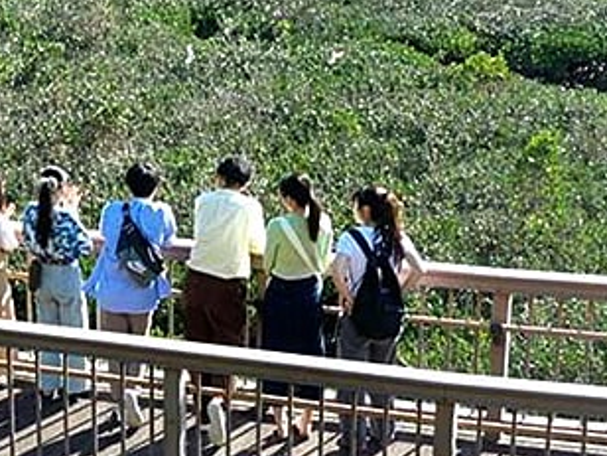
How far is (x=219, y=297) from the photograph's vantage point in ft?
26.5

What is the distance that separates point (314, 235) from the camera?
25.8 feet

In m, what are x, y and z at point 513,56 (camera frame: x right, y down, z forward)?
(3.24, -2.67, 24.18)

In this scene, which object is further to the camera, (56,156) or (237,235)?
(56,156)

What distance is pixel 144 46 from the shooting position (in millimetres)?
21107

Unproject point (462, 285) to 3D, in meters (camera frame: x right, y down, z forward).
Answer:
(0.81, 0.29, 8.02)

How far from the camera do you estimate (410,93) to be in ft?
64.3

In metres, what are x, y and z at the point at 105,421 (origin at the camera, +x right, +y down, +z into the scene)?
(-1.05, 1.03, 8.07)

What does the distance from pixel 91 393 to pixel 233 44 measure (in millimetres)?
14925

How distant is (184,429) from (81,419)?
1197mm

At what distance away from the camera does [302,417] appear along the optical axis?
8.04 metres

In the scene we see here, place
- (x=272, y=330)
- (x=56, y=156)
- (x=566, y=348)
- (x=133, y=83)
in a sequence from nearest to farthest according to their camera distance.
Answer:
(x=272, y=330), (x=566, y=348), (x=56, y=156), (x=133, y=83)

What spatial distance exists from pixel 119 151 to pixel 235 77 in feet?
12.3

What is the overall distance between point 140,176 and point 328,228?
101cm

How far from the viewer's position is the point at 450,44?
78.4 ft

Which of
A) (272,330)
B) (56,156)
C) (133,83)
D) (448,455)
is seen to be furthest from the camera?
(133,83)

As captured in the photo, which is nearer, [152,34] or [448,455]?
[448,455]

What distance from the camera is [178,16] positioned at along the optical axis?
23.5 meters

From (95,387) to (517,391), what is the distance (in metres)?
2.17

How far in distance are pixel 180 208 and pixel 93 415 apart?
313 inches

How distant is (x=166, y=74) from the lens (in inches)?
792

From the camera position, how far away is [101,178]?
15.5 metres
